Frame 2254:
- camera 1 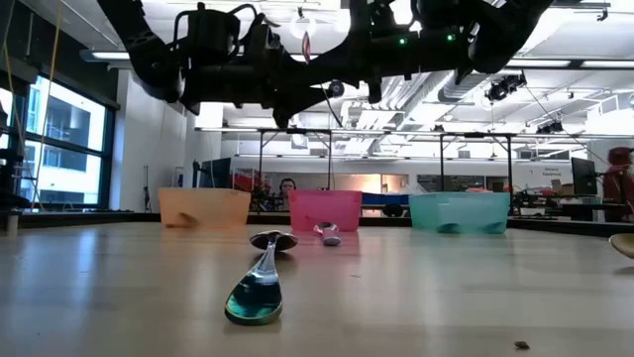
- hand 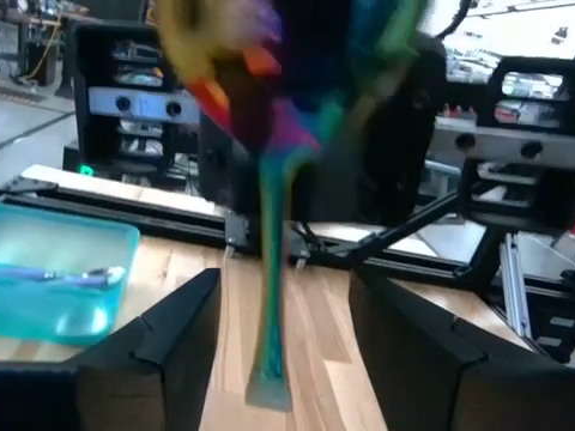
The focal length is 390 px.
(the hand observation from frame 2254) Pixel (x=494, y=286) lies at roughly 646 mm from the camera.
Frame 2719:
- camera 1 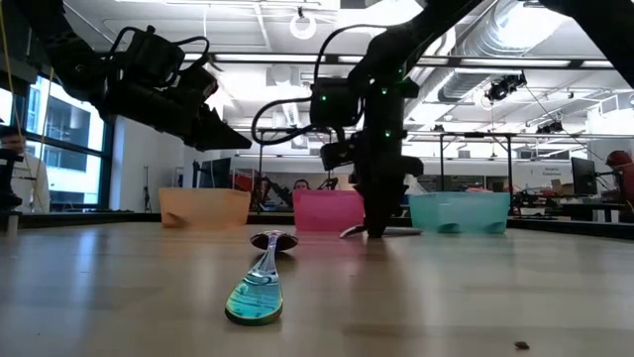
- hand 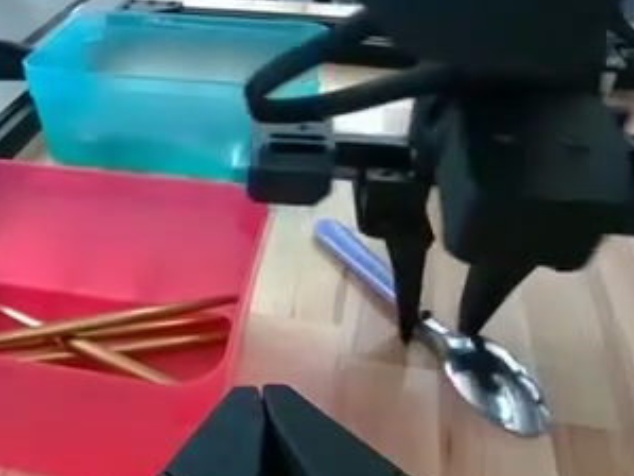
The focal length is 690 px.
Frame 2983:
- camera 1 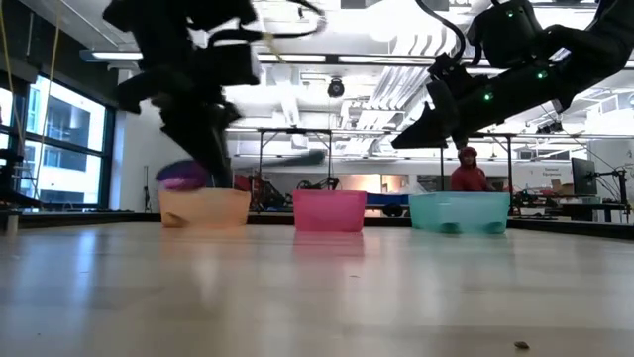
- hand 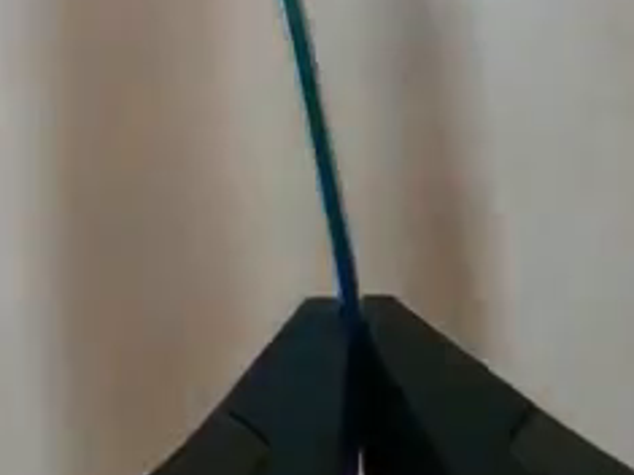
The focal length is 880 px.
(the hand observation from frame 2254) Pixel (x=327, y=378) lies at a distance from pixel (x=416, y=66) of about 334 mm.
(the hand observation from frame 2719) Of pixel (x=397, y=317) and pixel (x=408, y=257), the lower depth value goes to pixel (x=408, y=257).
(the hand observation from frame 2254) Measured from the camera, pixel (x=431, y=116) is 122 mm away.
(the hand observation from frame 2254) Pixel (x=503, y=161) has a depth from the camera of 140 mm.
